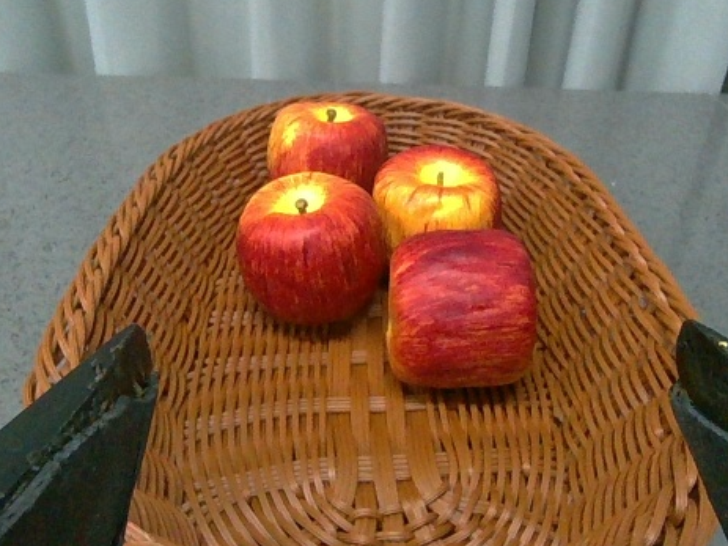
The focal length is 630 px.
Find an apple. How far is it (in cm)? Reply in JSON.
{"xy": [463, 307], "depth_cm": 24.4}
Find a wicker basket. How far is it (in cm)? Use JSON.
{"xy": [291, 453], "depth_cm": 24.8}
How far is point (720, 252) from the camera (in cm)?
39.2
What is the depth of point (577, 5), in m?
0.630
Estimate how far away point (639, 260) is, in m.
0.266
